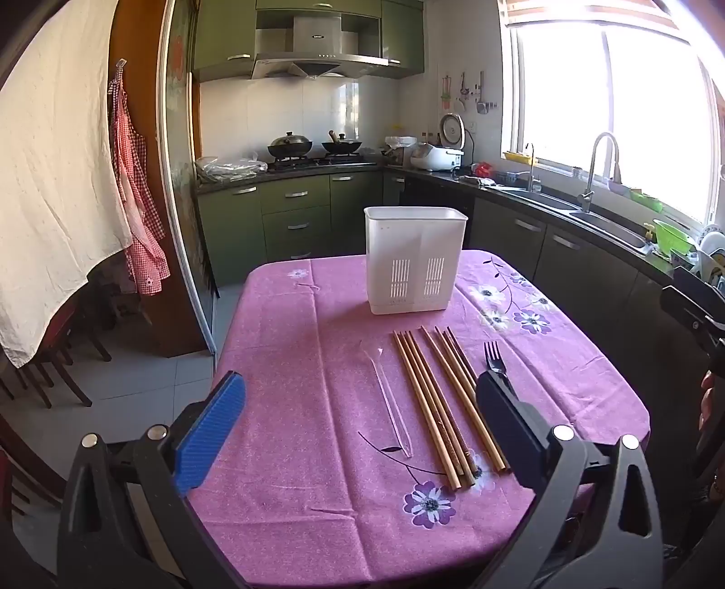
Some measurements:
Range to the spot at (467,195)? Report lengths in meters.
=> ~1.187 meters
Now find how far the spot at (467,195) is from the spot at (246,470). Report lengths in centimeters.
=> ~132.0 centimeters
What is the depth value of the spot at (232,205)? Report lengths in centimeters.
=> ~154.2 centimeters
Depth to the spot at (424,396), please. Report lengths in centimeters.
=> ~29.9 centimeters
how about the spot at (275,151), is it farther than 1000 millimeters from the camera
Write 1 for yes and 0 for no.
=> 1
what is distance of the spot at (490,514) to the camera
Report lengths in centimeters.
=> ~17.3 centimeters
